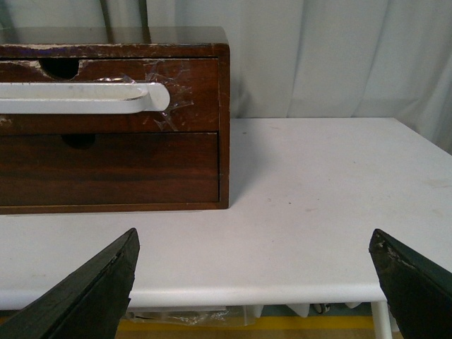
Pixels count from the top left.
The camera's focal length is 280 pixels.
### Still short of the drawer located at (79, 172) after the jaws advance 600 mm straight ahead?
no

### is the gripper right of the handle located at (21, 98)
yes

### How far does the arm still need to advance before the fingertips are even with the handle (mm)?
216

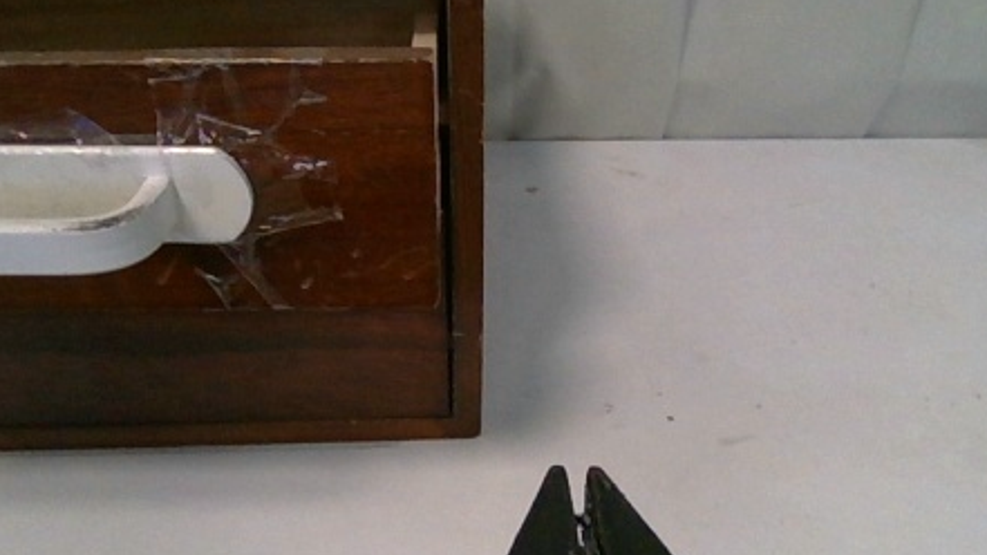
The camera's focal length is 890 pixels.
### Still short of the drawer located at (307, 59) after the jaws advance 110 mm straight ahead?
yes

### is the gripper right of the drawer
yes

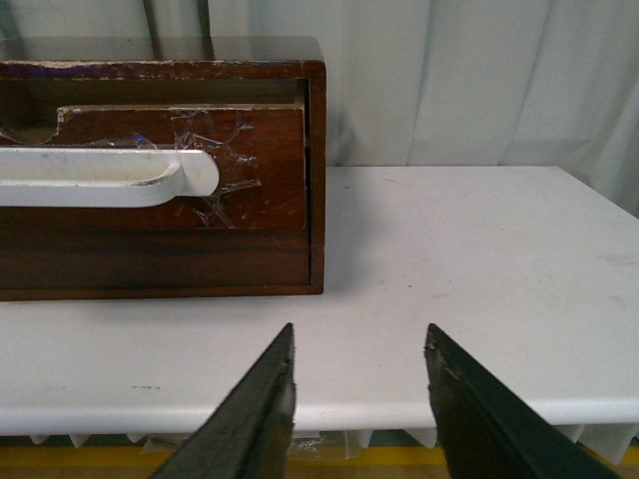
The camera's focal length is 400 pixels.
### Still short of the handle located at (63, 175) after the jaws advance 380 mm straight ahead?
no

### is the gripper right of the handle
yes

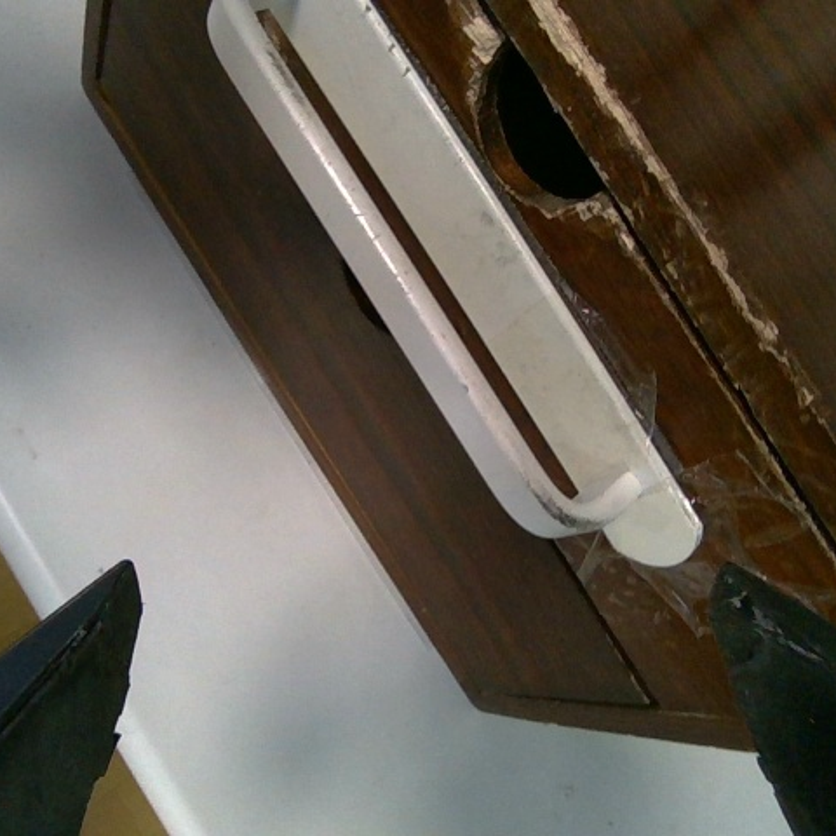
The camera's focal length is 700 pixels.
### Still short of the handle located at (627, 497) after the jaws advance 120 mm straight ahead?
no

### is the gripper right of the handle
no

